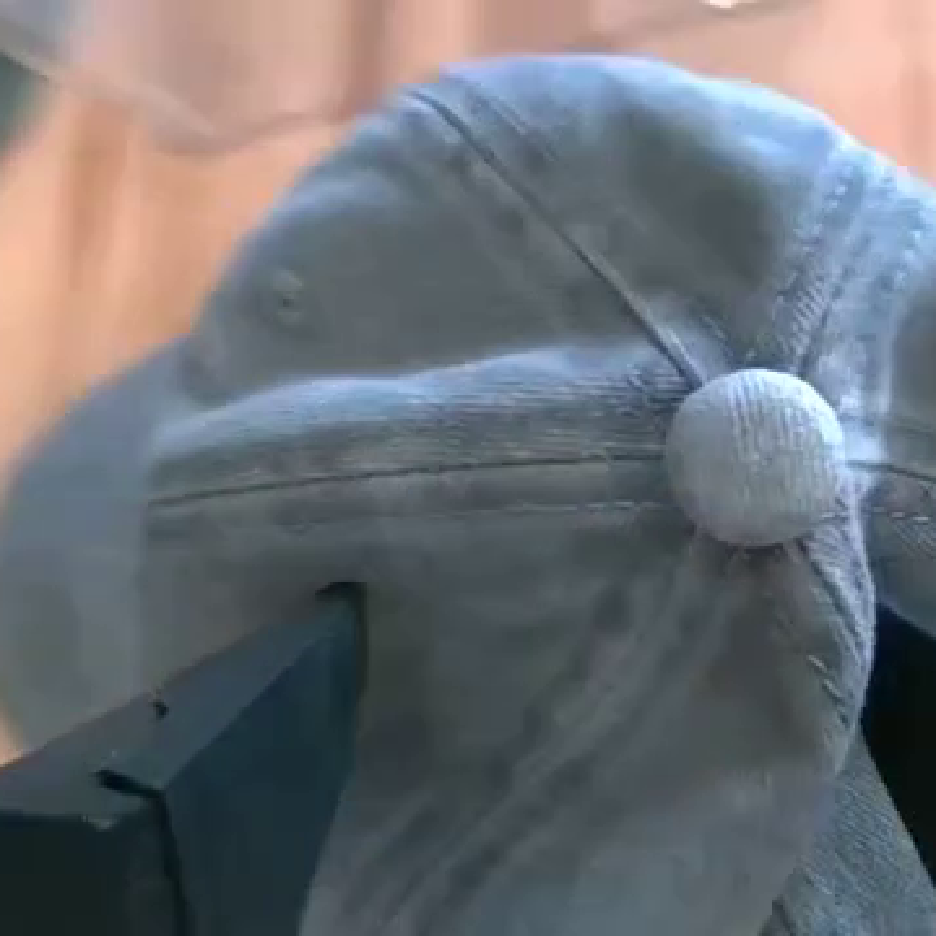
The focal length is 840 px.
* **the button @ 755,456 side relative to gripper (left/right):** Right
